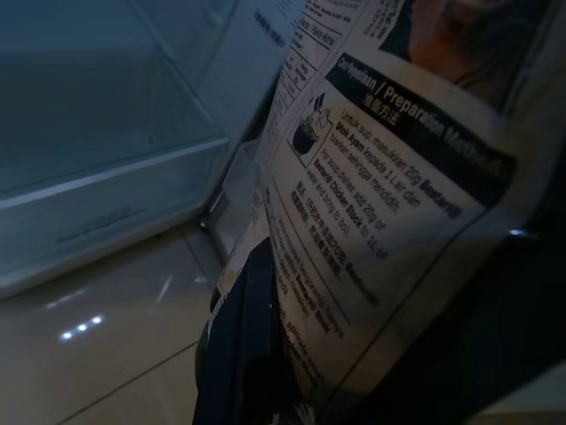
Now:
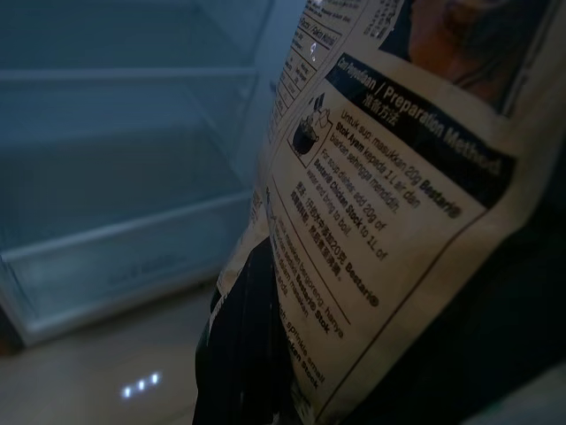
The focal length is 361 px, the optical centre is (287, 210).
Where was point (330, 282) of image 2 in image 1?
moved
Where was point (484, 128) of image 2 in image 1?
moved
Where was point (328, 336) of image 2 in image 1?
moved
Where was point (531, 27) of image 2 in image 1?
on the gripper
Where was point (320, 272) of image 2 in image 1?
moved
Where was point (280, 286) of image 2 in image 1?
on the gripper
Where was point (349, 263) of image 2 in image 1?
moved
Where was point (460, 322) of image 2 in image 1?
on the gripper
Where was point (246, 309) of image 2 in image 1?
on the gripper
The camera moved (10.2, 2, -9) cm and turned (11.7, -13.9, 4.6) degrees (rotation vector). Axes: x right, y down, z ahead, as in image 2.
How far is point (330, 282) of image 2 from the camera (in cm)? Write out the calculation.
Match in image 1: it moved, so can't triangulate
Depth by eye ≈ 6.4 cm
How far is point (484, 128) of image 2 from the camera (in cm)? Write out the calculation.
Match in image 1: it moved, so can't triangulate
Depth by eye ≈ 6.6 cm
